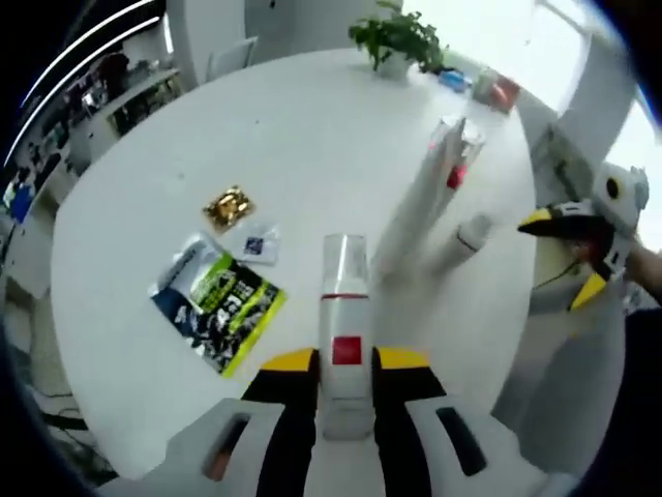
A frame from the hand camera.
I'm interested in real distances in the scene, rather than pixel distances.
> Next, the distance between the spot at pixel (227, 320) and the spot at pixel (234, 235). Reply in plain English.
It comes to 109 mm.
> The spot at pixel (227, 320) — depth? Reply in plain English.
Around 209 mm.
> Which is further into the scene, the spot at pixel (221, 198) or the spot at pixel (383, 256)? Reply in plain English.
The spot at pixel (221, 198) sits farther back.
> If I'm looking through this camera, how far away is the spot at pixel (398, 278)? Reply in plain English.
It's 250 mm away.
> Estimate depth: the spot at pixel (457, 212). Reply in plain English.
Around 311 mm.
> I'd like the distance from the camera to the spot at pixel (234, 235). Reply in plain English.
Looks like 263 mm.
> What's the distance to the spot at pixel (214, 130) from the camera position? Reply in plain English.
Maybe 392 mm.
